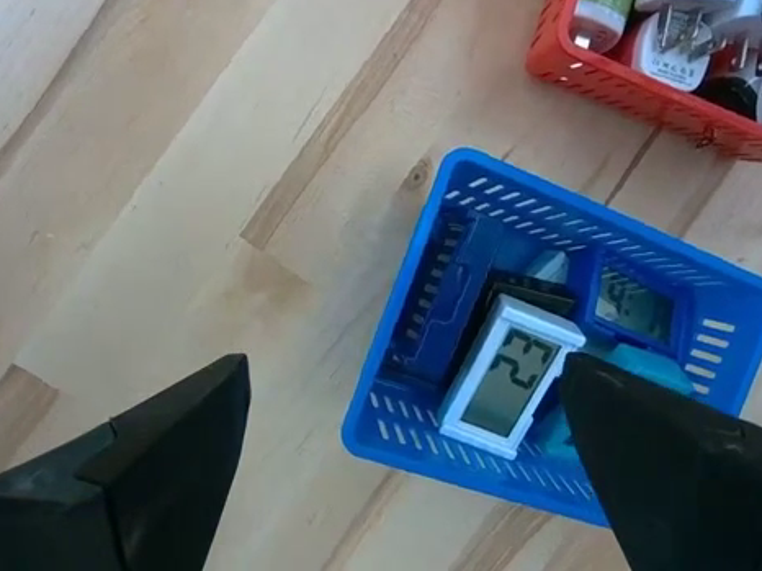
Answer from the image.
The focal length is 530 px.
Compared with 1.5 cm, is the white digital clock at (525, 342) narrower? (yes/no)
No
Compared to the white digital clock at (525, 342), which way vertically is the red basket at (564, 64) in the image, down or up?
up
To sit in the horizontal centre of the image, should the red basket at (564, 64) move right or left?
left
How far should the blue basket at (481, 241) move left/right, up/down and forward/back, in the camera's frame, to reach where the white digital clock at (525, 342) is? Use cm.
2.2 to the right, 3.8 down, 2.0 forward
